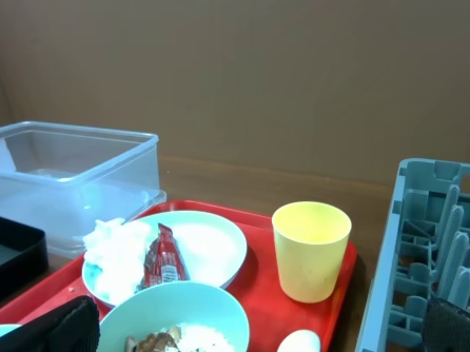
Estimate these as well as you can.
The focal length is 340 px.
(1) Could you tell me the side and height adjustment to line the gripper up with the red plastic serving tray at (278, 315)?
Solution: Centering the claw on the red plastic serving tray means moving it 1.7 cm right and 18.1 cm down.
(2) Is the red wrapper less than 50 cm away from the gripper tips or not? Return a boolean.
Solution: true
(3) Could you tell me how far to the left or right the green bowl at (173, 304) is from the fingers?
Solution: Lining my fingers up with the green bowl at (173, 304) takes a sideways move of 8.0 cm left.
